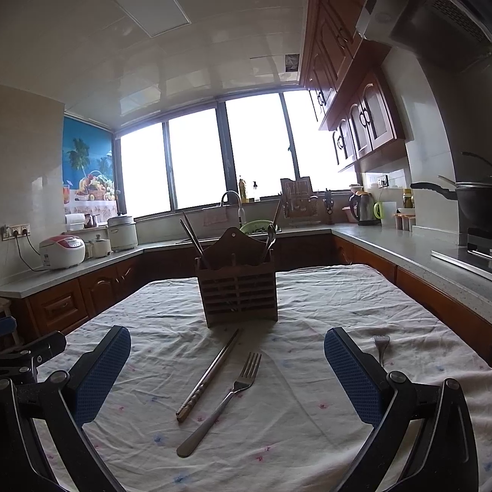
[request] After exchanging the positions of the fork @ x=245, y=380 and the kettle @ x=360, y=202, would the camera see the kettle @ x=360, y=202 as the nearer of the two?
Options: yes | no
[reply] yes
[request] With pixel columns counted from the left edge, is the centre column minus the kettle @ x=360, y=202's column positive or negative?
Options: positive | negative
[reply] negative
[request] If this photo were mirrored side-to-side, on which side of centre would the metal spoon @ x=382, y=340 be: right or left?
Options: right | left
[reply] left
